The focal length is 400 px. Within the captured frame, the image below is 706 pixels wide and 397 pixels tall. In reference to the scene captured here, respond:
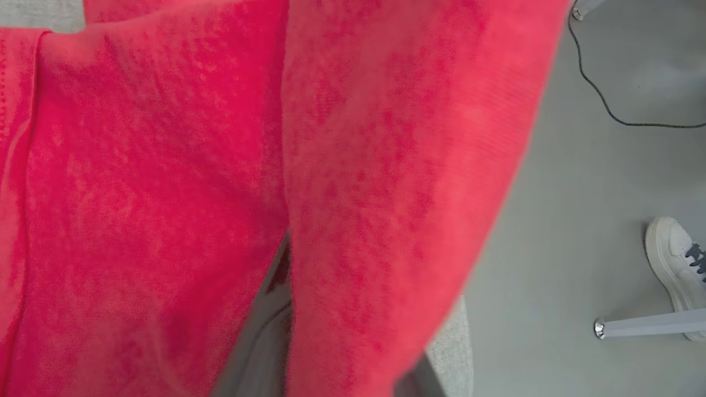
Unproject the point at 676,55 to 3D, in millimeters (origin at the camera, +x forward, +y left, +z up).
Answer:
(1189, -909, 404)

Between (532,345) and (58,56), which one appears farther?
(532,345)

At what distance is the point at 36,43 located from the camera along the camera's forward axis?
0.407 ft

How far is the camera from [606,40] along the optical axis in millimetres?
1082

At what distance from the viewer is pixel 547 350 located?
2.626ft

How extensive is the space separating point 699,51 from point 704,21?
0.113 meters

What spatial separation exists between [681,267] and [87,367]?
1294 mm

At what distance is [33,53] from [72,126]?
1.14 inches

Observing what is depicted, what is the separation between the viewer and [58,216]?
121 millimetres

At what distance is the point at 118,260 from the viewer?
11.9 cm

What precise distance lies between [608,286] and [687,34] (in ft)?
2.802

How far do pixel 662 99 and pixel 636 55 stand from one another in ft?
0.460

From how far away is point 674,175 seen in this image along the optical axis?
1.079 m

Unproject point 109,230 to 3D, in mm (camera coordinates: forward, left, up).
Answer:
(120, 77, -10)

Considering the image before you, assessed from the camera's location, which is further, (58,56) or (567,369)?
(567,369)

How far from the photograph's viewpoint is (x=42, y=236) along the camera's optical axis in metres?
0.121

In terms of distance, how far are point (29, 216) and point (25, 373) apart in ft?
0.166

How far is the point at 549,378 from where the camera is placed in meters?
0.797

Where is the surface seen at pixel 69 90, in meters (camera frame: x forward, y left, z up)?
(0.124, 0.094, 0.036)

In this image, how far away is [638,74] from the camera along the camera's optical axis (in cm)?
111.6
